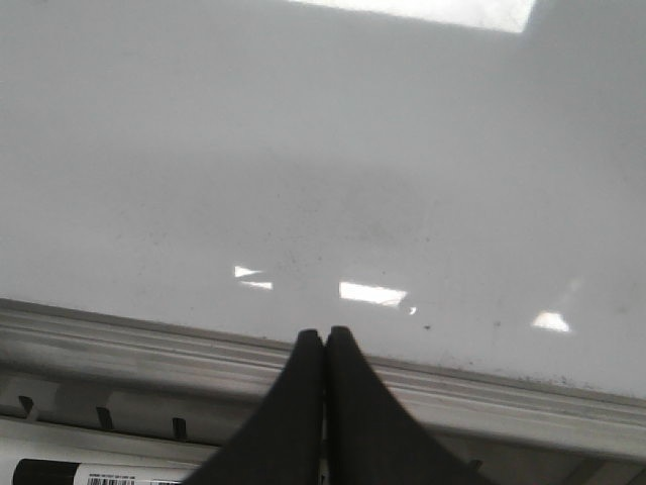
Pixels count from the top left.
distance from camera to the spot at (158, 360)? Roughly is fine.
15 cm.
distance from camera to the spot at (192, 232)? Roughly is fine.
17 cm.
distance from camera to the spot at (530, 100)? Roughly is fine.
17 cm.
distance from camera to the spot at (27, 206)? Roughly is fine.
17 cm.
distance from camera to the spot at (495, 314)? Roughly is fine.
16 cm.
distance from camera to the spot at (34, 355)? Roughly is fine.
15 cm.
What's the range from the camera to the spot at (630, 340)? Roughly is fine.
16 cm.
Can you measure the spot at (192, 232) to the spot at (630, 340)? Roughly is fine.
My estimate is 15 cm.
